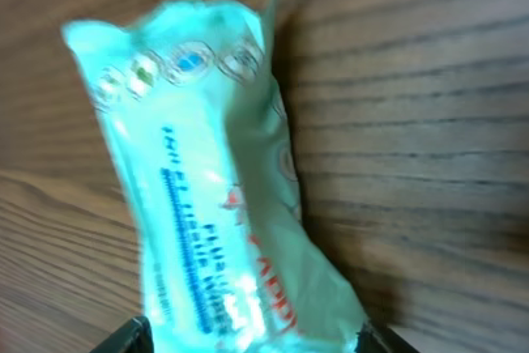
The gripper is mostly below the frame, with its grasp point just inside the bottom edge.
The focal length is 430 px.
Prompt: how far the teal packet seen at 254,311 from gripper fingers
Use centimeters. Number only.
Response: 2.3

